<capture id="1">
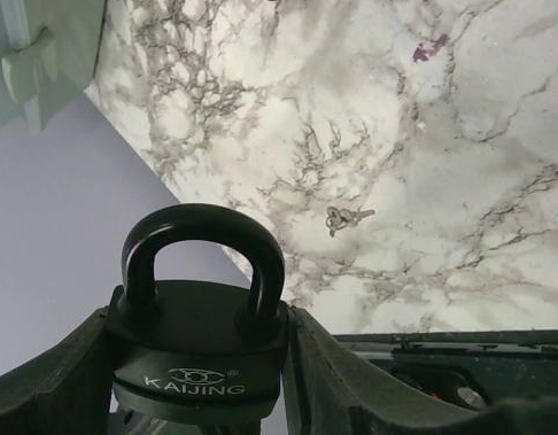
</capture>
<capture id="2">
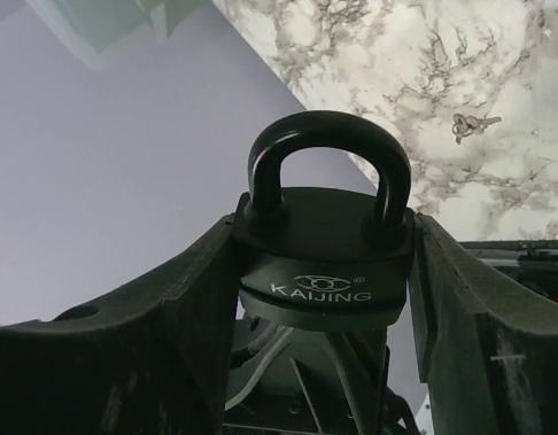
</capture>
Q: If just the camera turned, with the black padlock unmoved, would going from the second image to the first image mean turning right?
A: yes
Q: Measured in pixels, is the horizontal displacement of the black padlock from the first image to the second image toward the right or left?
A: right
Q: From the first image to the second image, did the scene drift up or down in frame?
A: up
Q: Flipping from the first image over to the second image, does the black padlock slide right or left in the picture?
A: right
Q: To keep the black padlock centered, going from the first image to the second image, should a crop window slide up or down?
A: up
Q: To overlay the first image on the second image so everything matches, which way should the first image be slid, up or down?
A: up
